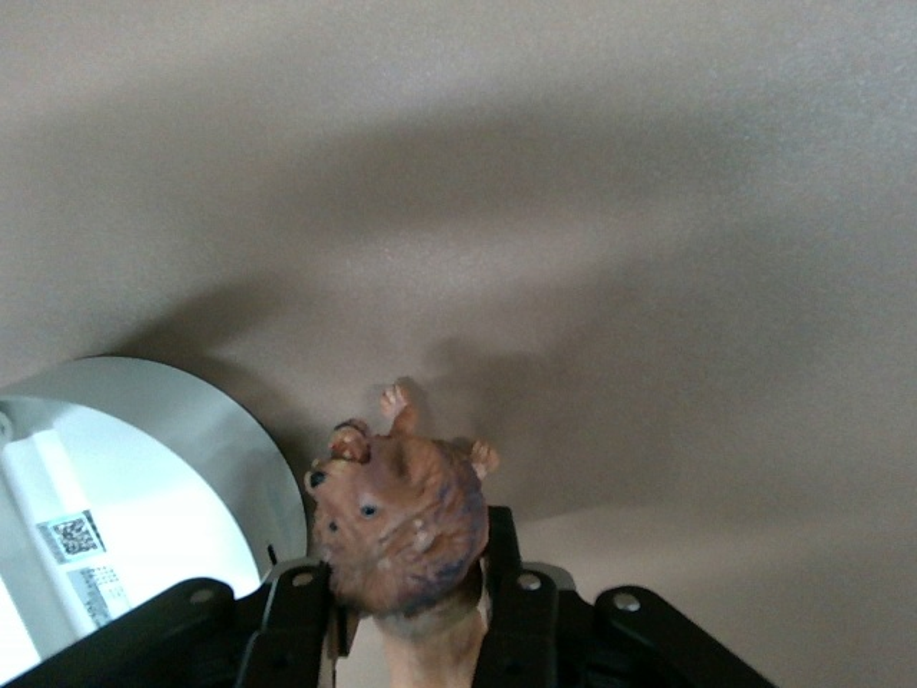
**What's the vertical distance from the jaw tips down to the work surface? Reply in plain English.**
I'd estimate 0.021 metres.

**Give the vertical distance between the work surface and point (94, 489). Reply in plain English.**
It's 0.032 metres up.

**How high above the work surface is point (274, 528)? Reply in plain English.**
It's 0.021 metres up.

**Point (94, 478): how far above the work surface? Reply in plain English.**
Its height is 0.033 metres.

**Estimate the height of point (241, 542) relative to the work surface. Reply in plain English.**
It's 0.036 metres up.

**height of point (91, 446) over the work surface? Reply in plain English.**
It's 0.034 metres up.

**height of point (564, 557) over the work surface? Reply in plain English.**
Its height is 0.000 metres.

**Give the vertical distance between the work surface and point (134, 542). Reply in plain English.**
Its height is 0.032 metres.

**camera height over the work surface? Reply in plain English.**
The camera is at 0.163 metres.

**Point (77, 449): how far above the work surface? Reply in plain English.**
It's 0.033 metres up.

